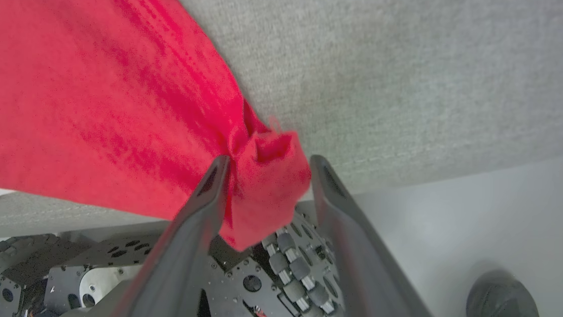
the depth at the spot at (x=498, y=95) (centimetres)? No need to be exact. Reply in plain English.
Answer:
The depth of the spot at (x=498, y=95) is 10 cm.
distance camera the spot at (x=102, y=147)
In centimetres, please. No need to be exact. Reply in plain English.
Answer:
In camera coordinates, the spot at (x=102, y=147) has a depth of 12 cm.
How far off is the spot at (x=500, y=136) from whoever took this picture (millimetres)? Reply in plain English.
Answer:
From where the picture was taken, the spot at (x=500, y=136) is about 110 mm away.
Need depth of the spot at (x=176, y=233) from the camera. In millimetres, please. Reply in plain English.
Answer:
The spot at (x=176, y=233) has a depth from the camera of 70 mm.
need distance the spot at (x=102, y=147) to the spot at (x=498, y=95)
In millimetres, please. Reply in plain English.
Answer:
distance from the spot at (x=102, y=147) to the spot at (x=498, y=95) is roughly 186 mm
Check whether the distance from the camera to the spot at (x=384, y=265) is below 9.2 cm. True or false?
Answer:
True.
